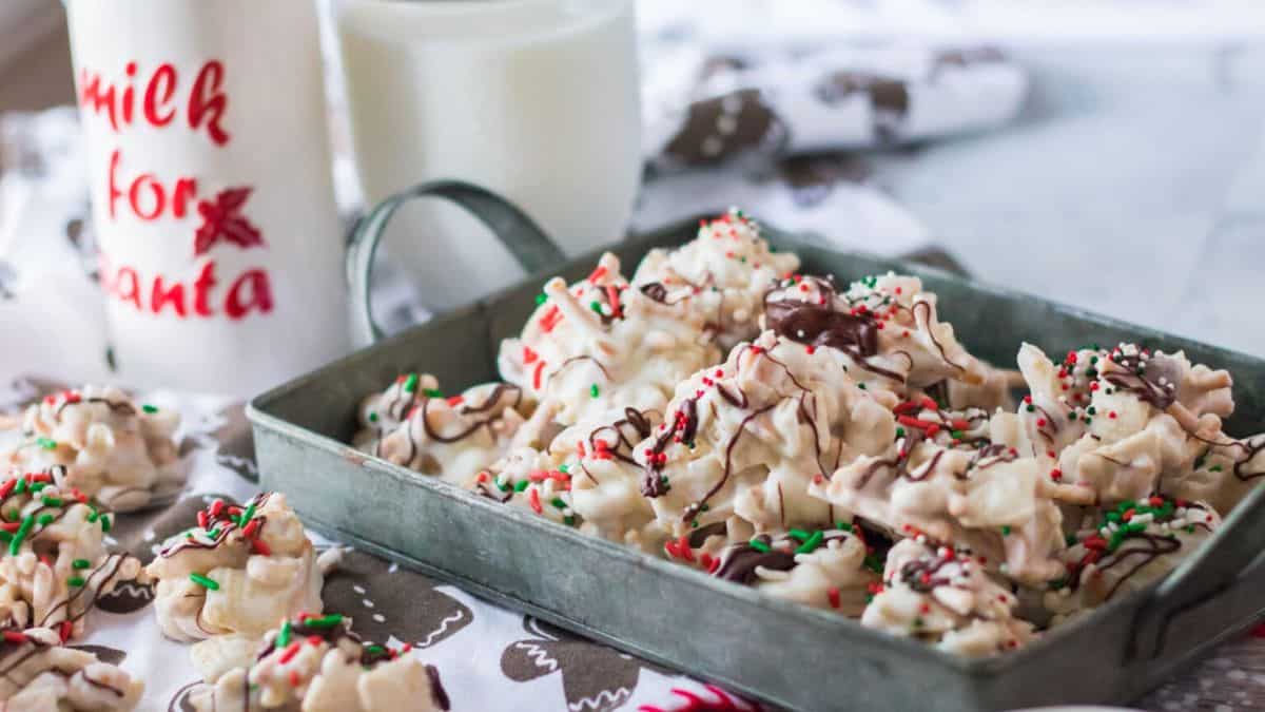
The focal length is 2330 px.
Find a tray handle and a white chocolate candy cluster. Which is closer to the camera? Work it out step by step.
Tray handle: at (461, 195), depth ≈ 64.7 cm
White chocolate candy cluster: at (314, 672), depth ≈ 47.0 cm
Depths: 47.0 < 64.7
Closer: white chocolate candy cluster
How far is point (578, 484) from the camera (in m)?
0.51
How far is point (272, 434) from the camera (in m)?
0.55
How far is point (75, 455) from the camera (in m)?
0.58
